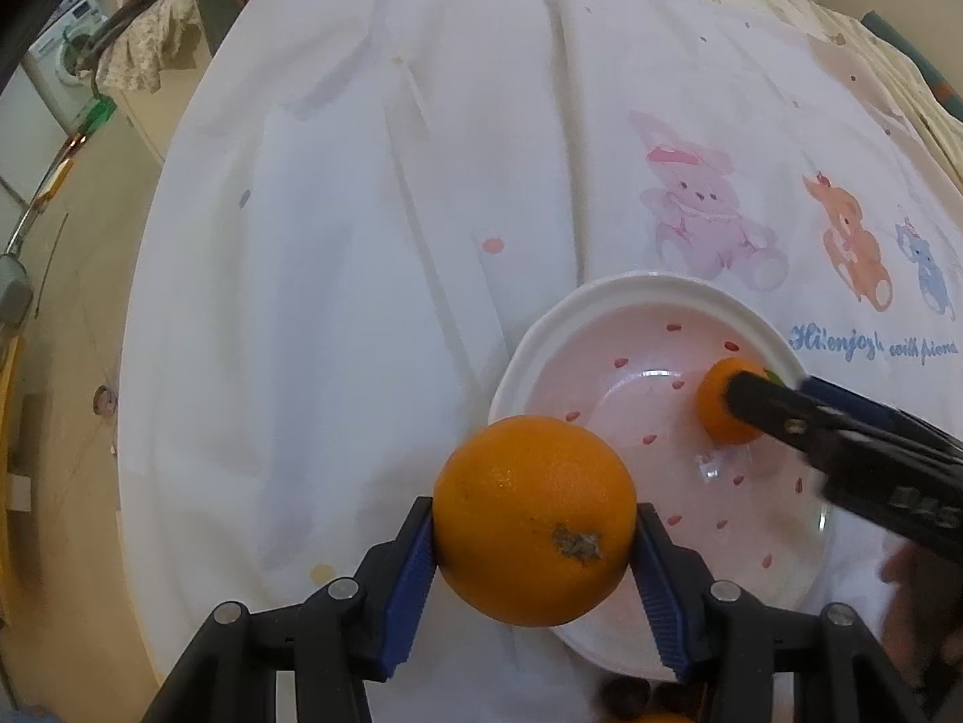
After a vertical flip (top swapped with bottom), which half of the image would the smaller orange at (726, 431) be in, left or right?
right
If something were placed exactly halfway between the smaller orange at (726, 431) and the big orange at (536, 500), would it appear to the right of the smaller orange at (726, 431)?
no
